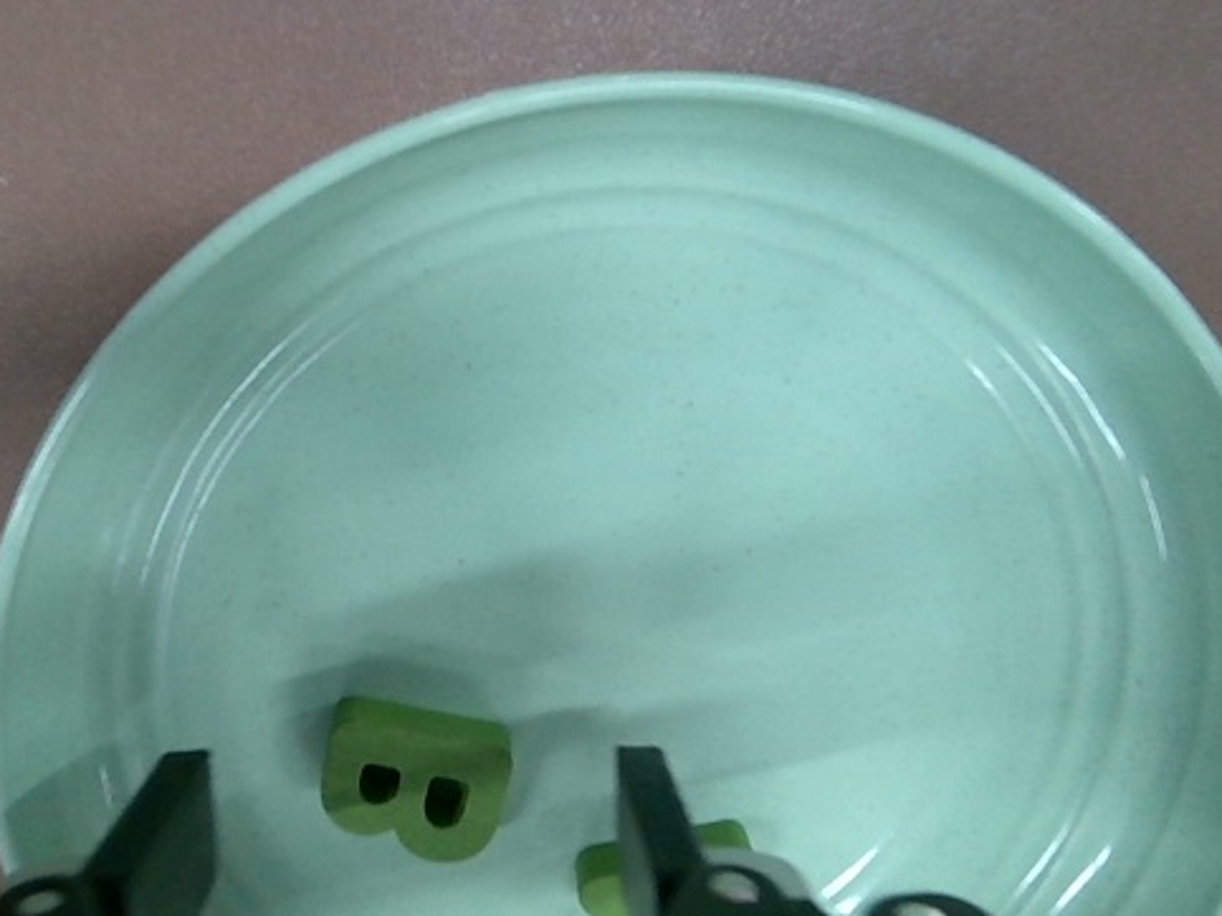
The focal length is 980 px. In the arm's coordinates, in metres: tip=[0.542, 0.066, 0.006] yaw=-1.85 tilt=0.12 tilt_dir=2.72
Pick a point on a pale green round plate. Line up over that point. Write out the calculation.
Pale green round plate: pixel (876, 479)
Spot straight below the gripper: (411, 787)
Offset right in the image ≈ 0.077 m
Offset up in the image ≈ 0.051 m
Image right, in the arm's axes = (cos(yaw), sin(yaw)) = (cos(-1.85), sin(-1.85)) = (-0.276, -0.961)
Image up, in the arm's axes = (-sin(yaw), cos(yaw)) = (0.961, -0.276)
Move = offset right × image right + offset up × image up = 0.077 × (-0.276, -0.961) + 0.051 × (0.961, -0.276) = (0.028, -0.088) m
Goal = tip + move = (0.542, 0.066) + (0.028, -0.088) = (0.570, -0.022) m
Distance to move = √(0.028² + (-0.088)²) = 0.092 m
Lined up before moving (within 0.02 m)? 0.092 ≥ 0.02, so no
